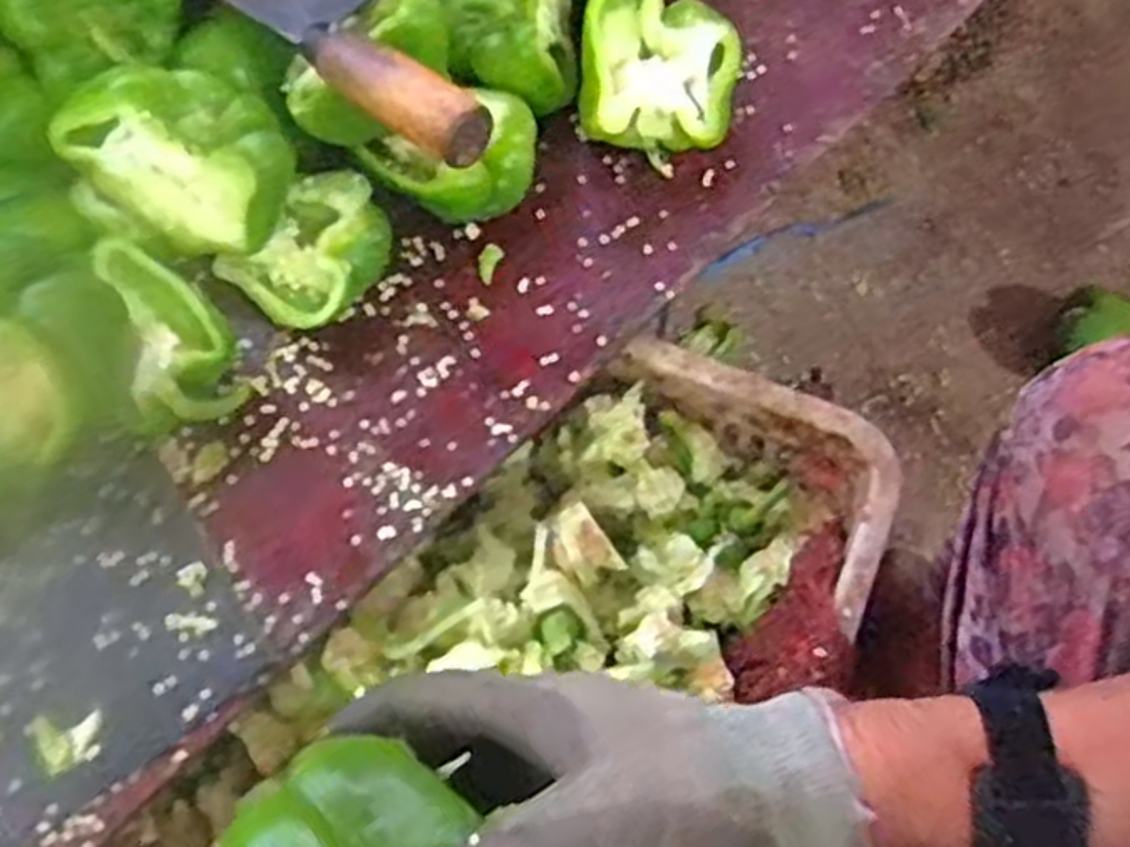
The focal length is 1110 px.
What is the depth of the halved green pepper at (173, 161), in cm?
55.5
